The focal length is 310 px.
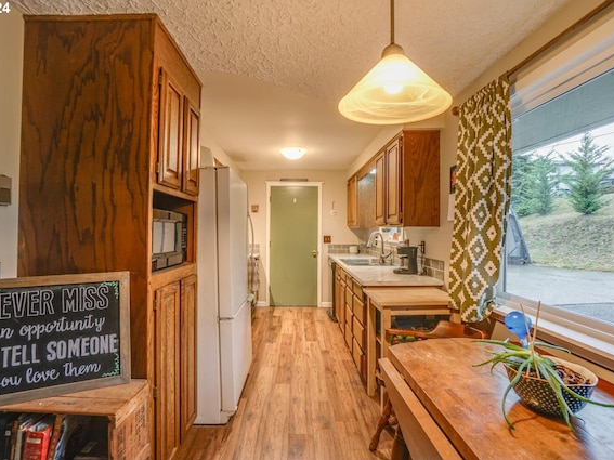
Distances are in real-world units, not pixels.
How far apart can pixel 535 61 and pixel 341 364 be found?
276 centimetres

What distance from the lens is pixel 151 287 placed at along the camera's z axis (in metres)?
1.36

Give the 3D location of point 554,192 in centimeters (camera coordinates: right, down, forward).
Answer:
(127, -19, 157)

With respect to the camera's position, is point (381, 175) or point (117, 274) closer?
point (117, 274)

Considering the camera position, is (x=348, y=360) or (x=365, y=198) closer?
(x=348, y=360)

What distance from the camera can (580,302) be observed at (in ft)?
4.60

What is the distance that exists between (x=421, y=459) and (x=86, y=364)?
1.20 meters

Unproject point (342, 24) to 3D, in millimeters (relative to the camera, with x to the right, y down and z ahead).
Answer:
(173, -993, 1489)

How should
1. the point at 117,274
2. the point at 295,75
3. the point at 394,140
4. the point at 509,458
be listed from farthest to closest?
the point at 394,140 > the point at 295,75 > the point at 117,274 > the point at 509,458

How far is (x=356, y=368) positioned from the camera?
9.59ft

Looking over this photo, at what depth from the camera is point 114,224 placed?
4.28ft

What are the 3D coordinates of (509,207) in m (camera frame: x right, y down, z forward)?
(1.12, -0.12, 1.70)

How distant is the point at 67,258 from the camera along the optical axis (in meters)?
1.30

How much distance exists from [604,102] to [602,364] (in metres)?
1.06

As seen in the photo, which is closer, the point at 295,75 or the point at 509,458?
the point at 509,458

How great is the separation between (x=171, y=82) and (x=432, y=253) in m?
2.28

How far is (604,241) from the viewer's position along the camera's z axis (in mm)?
1291

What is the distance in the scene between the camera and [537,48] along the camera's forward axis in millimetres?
1511

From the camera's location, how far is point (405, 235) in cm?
319

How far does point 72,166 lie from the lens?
129 centimetres

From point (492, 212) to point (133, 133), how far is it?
1.85 metres

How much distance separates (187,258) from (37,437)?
1121mm

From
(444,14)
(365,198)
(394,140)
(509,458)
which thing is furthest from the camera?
(365,198)
